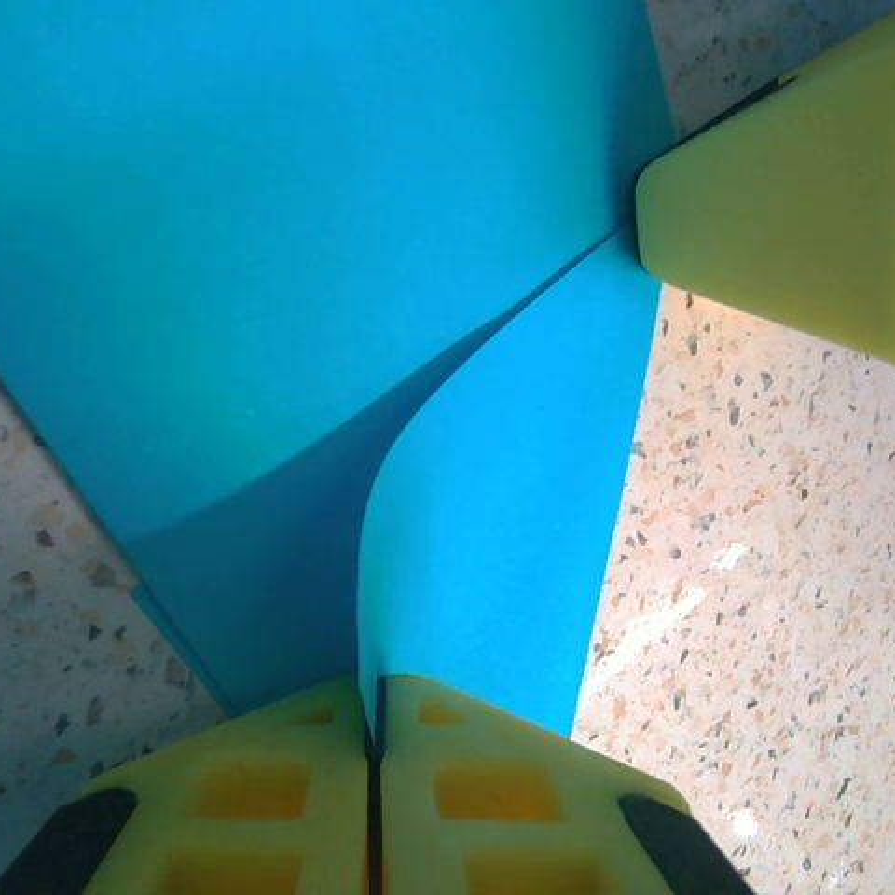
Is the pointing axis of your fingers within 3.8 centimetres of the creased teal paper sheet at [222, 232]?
No.
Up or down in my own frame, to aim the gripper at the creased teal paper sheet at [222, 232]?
Up.
